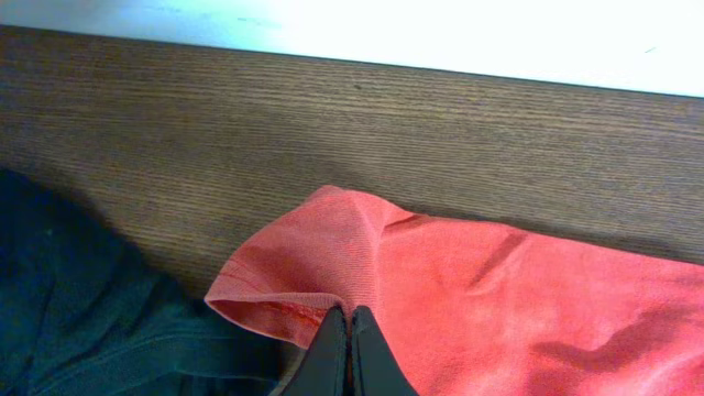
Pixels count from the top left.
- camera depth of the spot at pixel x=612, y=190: 8 in.
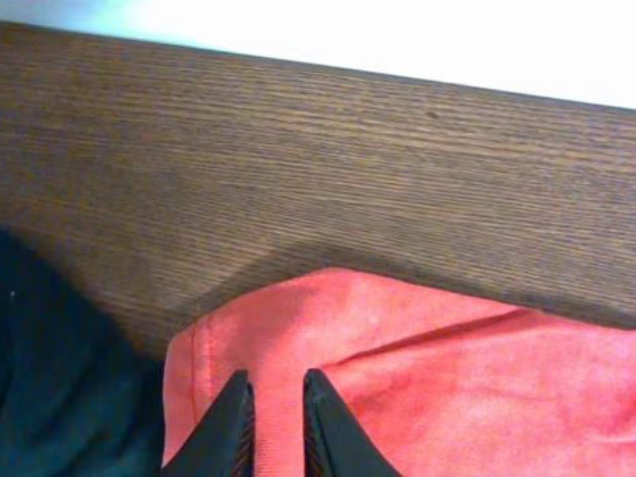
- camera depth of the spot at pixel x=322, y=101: 7 in.
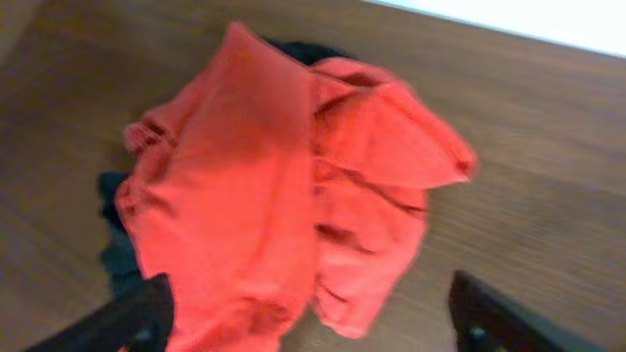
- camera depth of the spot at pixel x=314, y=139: 9 in.
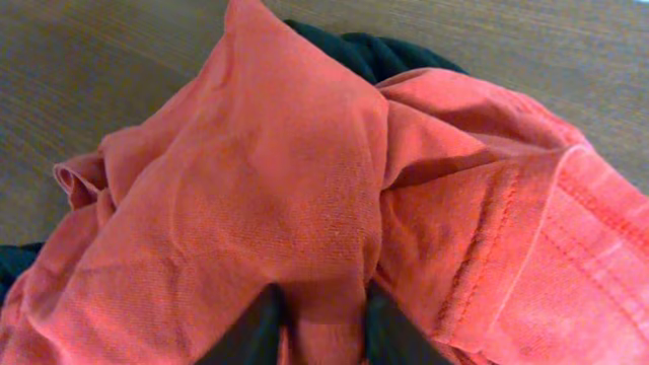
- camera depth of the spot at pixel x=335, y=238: 4 in.
